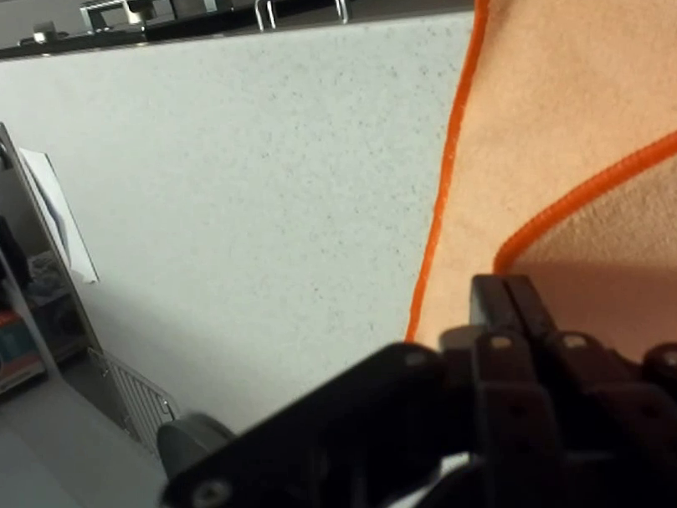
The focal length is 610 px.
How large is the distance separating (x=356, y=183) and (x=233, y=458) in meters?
0.251

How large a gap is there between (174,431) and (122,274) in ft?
0.579

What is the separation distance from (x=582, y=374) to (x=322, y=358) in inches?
13.52

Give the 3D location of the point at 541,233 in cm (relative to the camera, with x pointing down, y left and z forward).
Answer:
(-0.7, -6.5, 19.2)

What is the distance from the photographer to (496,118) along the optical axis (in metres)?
0.218

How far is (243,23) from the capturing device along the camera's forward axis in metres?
0.812

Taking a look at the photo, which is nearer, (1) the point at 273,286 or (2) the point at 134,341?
(1) the point at 273,286

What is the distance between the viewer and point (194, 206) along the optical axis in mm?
488

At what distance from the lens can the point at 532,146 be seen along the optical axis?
0.681 ft

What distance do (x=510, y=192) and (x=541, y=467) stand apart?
0.146m

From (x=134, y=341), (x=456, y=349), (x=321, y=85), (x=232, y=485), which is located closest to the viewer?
(x=232, y=485)

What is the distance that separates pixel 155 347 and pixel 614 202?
2.037ft

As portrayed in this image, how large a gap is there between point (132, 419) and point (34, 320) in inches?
12.53

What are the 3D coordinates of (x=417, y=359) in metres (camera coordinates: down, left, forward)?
(0.020, -0.016, 0.119)

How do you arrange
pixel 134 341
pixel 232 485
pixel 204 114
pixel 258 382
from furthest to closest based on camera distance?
pixel 134 341
pixel 258 382
pixel 204 114
pixel 232 485

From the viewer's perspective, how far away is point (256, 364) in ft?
1.760

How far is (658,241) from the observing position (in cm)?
18.1

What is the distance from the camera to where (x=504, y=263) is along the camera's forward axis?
19.8cm

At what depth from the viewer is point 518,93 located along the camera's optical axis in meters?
0.211

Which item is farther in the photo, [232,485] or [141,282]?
[141,282]

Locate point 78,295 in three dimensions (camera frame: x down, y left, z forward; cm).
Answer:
(5.6, 34.8, 85.6)

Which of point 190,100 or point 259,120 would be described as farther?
point 190,100

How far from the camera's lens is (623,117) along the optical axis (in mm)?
185
